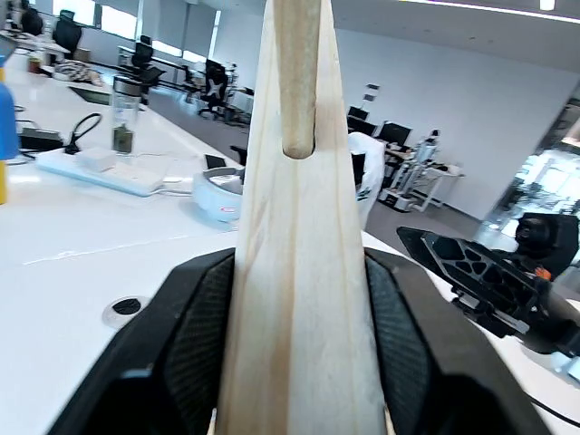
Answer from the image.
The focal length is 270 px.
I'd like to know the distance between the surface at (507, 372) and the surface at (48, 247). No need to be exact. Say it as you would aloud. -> Fifty centimetres
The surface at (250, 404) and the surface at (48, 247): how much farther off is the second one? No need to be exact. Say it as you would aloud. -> Thirty-one centimetres
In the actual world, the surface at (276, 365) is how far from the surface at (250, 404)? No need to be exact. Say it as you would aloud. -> One centimetre
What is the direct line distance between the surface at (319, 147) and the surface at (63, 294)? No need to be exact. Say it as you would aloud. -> Thirty-seven centimetres
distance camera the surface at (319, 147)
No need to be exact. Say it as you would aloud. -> Ten centimetres
